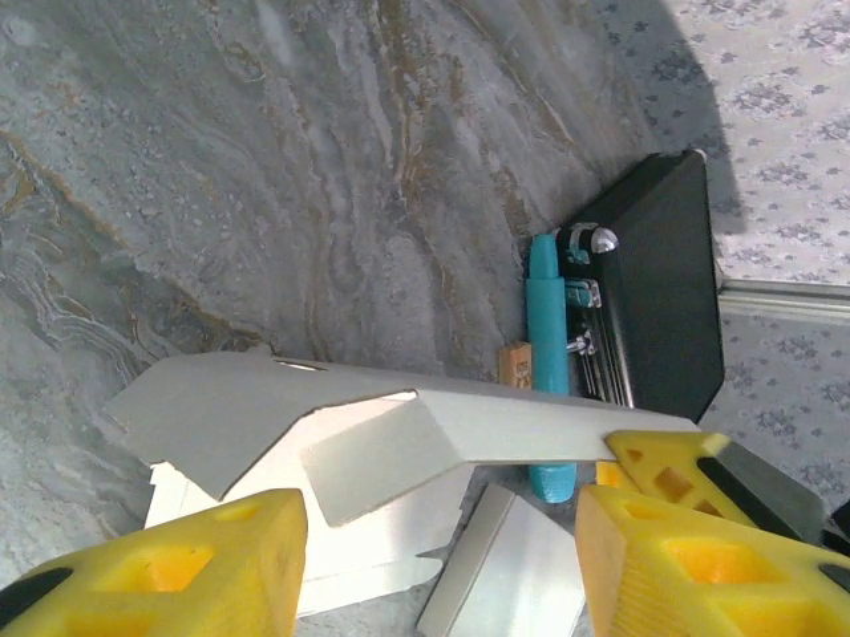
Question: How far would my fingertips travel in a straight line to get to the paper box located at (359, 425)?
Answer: I'd put it at 0.051 meters.

